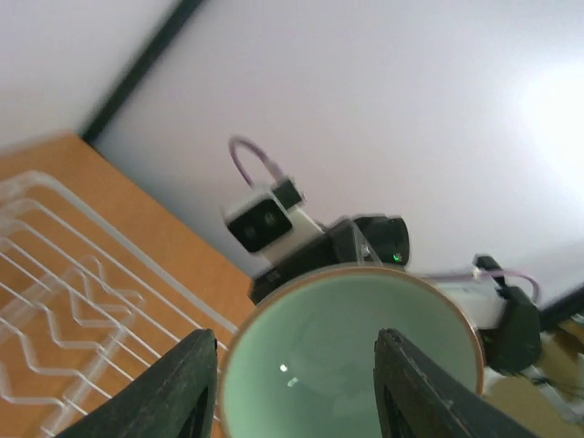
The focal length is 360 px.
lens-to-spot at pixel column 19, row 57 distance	39.3 centimetres.
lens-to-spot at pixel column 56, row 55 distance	44.5 centimetres.
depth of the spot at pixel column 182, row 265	64.3 centimetres.
